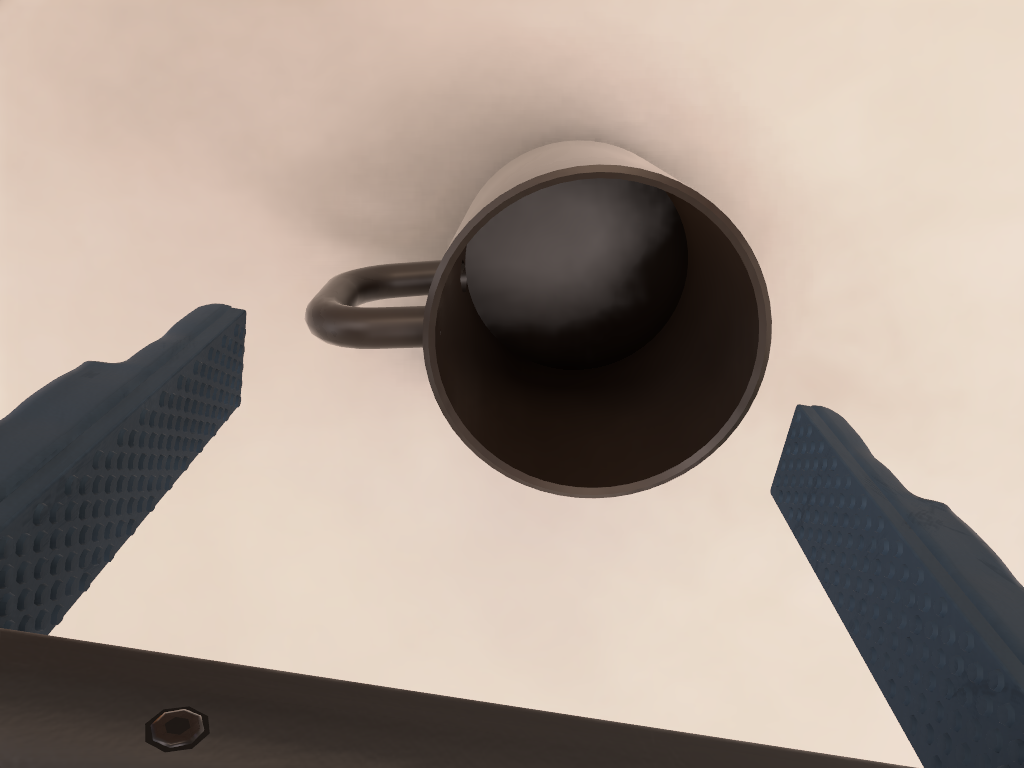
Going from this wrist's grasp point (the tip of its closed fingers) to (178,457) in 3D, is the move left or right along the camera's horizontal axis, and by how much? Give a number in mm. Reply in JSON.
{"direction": "left", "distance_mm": 65}

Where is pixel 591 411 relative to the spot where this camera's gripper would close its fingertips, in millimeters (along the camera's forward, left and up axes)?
(63, -23, -4)

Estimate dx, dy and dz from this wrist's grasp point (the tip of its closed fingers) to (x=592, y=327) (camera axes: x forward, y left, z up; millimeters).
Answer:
(92, -26, 24)

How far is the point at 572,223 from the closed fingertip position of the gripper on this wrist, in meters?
0.100

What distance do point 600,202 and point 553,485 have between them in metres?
0.106

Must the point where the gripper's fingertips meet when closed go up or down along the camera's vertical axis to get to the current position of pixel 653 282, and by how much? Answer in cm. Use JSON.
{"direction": "up", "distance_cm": 3.9}

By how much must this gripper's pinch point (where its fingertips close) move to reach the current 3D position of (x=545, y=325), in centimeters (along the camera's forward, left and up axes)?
(9.2, -1.0, 2.5)

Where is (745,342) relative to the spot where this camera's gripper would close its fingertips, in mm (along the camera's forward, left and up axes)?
(14, -58, 15)

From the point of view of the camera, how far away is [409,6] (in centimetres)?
27.4

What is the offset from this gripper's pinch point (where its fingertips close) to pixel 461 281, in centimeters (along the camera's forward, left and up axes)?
(6.9, 1.7, 3.7)

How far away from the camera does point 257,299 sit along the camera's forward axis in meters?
0.308

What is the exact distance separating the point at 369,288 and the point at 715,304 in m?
0.103

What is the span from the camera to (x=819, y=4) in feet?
0.895

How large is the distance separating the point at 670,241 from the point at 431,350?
0.368ft

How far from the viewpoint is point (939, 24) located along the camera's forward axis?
27.4 centimetres

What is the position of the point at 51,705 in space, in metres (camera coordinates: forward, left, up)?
(0.068, 0.036, -0.025)

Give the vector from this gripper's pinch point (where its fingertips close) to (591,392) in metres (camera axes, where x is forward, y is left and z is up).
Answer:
(0.077, -0.025, 0.002)

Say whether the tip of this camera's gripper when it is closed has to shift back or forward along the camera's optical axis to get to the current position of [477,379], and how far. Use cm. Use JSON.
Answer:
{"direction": "forward", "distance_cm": 4.6}

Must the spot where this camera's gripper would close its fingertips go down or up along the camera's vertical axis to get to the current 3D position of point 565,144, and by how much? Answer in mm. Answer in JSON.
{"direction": "up", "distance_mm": 77}

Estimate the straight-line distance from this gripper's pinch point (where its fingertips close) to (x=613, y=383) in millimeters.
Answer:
86
